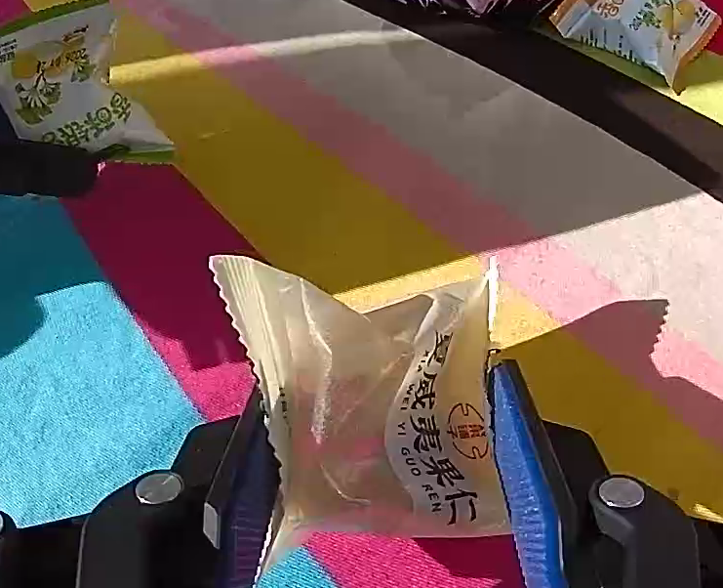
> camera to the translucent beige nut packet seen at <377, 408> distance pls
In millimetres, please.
112 millimetres
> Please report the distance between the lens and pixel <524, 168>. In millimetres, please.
196 millimetres
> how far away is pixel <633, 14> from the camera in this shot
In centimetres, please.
21.6 centimetres
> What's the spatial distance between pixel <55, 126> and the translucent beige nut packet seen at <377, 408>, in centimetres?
14.4 centimetres
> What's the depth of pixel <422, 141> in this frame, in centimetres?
20.8 centimetres
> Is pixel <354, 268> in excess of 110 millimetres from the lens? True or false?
true
